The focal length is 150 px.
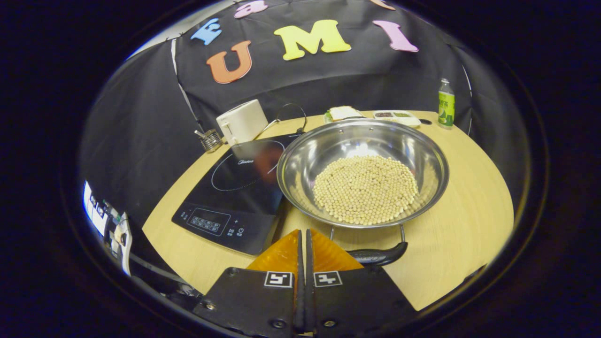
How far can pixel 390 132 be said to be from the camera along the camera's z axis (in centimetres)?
27.5

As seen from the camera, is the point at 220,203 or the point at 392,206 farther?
the point at 220,203

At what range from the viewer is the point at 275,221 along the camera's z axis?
0.675 ft

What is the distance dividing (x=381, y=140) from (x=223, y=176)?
0.372 meters

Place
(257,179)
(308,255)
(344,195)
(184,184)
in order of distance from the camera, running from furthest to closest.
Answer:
(184,184)
(257,179)
(344,195)
(308,255)

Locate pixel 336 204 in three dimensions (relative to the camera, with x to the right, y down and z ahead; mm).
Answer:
(55, 58, 231)

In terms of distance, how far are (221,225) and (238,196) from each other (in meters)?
0.070

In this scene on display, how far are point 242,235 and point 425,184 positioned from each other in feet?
0.968

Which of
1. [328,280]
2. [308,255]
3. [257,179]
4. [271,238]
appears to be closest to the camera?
[328,280]

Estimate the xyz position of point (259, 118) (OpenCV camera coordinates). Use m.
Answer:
(-0.191, -0.282, 0.633)

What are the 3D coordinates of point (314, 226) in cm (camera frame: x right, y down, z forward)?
(2.1, 9.6, 22.4)

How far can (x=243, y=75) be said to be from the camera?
0.628 metres

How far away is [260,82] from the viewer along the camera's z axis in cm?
66.6

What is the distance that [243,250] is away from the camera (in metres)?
0.166

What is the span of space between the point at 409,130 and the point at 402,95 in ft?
1.870

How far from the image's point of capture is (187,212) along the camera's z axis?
244 millimetres

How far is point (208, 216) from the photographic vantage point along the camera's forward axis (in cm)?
22.6

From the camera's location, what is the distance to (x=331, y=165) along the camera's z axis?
30.5 centimetres

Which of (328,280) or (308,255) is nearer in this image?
(328,280)

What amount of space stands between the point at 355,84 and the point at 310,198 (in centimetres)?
69.7

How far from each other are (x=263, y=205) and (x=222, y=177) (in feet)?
0.535

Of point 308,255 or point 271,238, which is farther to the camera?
point 271,238

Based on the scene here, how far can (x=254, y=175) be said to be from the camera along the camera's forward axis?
0.299 metres
